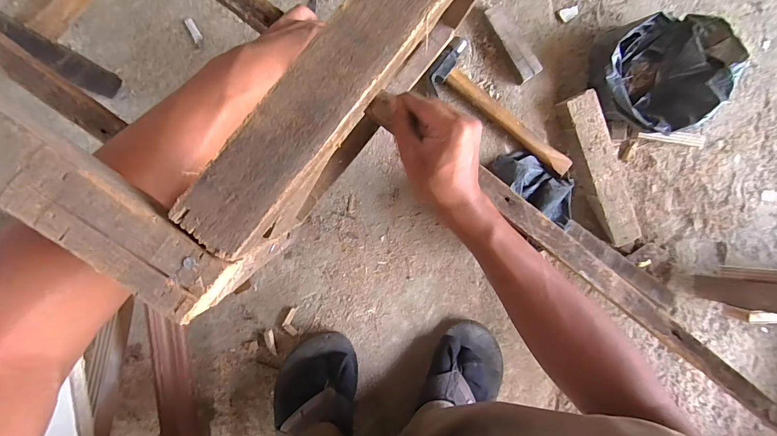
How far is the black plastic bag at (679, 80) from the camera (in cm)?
53.3
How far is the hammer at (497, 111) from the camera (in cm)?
52.2
